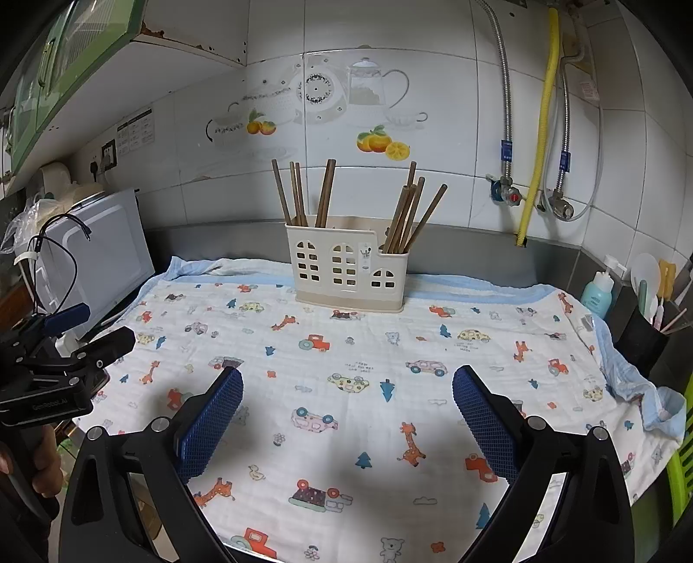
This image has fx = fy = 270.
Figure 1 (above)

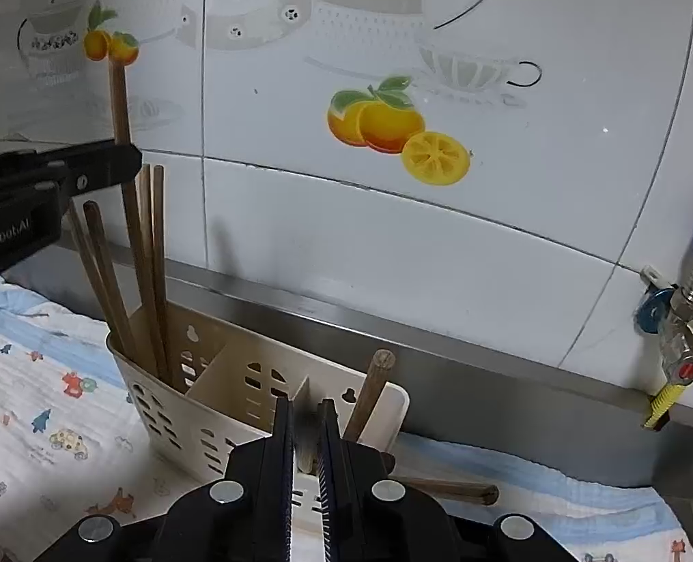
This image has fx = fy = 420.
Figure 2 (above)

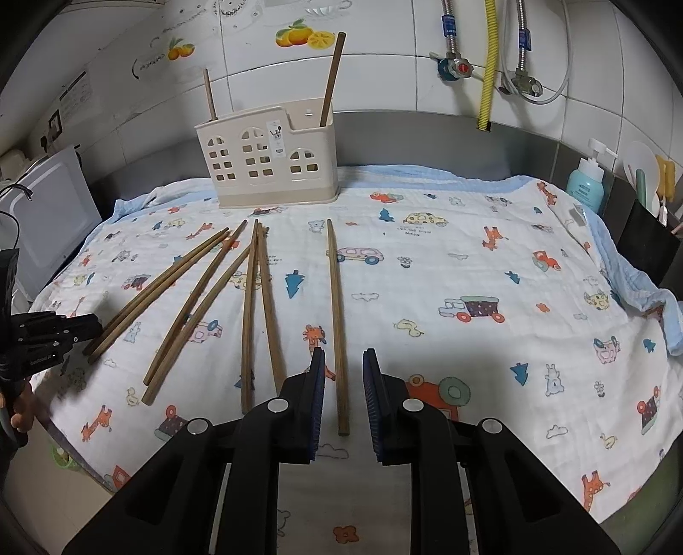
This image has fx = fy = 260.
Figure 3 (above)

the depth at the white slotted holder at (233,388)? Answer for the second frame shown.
31 centimetres

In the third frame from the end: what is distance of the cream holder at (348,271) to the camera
42 centimetres

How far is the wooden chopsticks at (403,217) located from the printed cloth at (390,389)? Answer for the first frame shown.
22 centimetres

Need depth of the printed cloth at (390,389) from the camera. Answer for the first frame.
31 centimetres

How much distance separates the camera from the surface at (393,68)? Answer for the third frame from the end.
35 centimetres

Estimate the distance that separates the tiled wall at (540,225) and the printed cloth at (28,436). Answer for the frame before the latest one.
48 centimetres

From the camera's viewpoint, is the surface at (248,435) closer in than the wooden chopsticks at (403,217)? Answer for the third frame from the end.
yes

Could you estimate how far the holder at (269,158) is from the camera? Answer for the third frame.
31 centimetres

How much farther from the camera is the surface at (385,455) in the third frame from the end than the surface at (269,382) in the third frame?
7 centimetres

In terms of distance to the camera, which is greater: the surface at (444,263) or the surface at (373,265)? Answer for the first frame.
the surface at (444,263)

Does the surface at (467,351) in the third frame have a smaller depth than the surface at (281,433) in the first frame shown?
yes

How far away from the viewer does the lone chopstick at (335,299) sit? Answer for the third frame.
22 centimetres

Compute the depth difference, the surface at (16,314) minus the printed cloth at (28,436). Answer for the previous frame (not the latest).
12 centimetres

